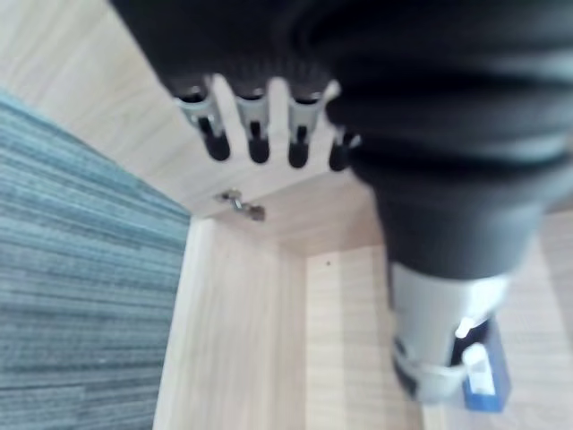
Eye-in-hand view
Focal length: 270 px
[INFO] the point at column 394, row 353 depth estimate: 0.122 meters
[INFO] more distant of the folder near column 487, row 381 / the point at column 525, row 51: the folder near column 487, row 381
[INFO] depth at the point at column 145, row 86: 0.306 meters
[INFO] lens-to-point at column 158, row 288 distance: 0.511 meters
[INFO] camera-to-point at column 279, row 132 distance: 0.332 meters
